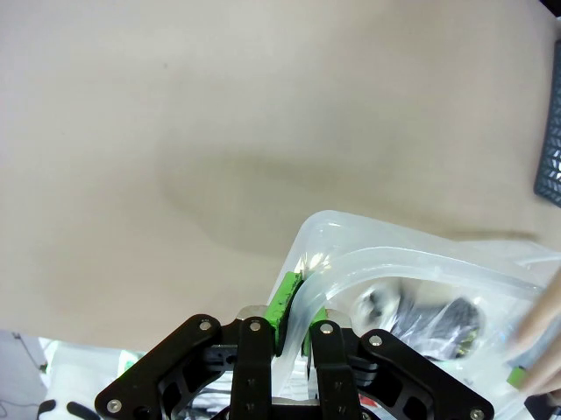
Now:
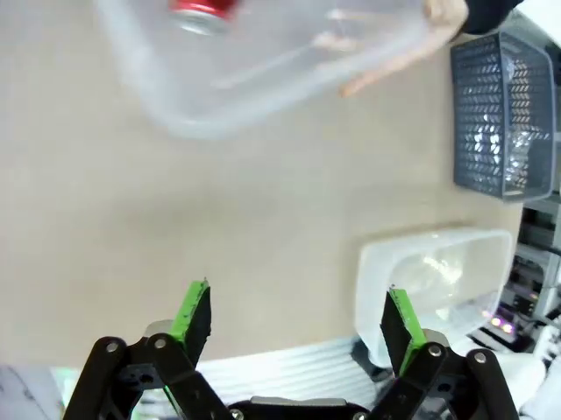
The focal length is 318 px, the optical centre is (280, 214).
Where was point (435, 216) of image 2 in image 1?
[509, 223]
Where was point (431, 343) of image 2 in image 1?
on the gripper
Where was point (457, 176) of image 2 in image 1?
[539, 183]
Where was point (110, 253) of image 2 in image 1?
[122, 202]
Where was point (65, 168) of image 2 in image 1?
[78, 79]
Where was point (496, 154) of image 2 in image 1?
out of view
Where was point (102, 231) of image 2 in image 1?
[116, 171]
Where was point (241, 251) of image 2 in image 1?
[298, 226]
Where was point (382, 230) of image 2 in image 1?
[459, 228]
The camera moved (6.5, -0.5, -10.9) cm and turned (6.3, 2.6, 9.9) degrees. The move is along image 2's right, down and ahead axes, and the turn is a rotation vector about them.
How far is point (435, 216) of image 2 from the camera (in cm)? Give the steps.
In image 1: (509, 223)
Lens distortion: too large to triangulate
Depth by eye ≈ 54.9 cm
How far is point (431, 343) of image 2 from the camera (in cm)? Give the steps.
In image 1: it moves with the camera, so can't triangulate
Depth by eye ≈ 9.6 cm
